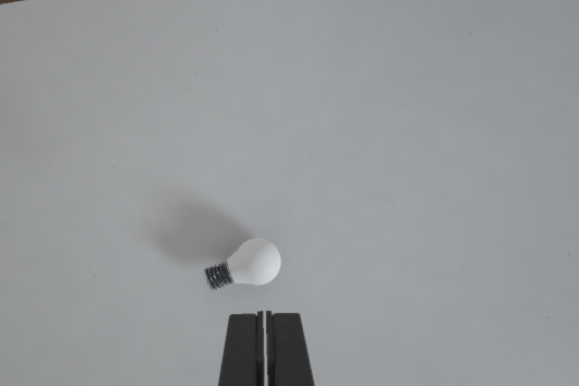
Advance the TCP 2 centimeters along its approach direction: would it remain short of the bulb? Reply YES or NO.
YES
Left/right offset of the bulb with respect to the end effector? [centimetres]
0.8 left
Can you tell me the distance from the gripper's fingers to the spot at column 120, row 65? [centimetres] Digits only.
15.3
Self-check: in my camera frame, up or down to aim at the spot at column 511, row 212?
up
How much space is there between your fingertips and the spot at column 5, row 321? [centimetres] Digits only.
14.3
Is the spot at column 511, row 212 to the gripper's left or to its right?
right
